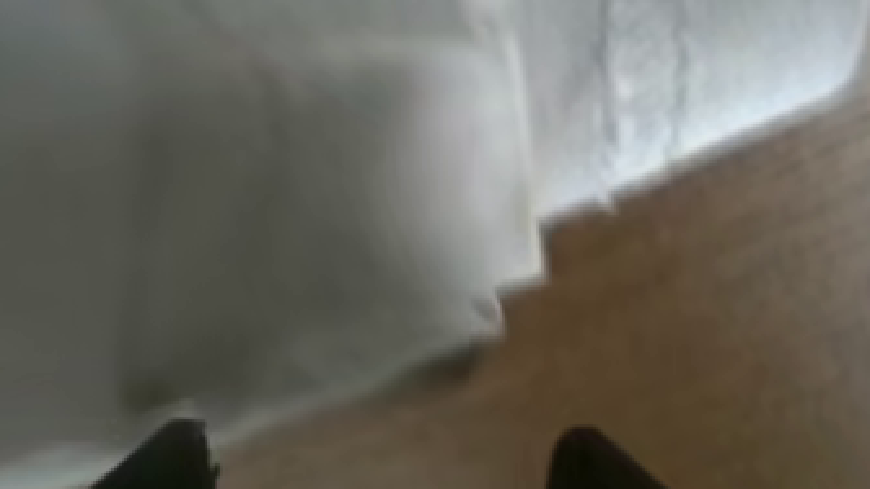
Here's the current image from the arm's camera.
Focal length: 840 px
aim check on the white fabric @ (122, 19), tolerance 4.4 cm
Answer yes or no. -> No
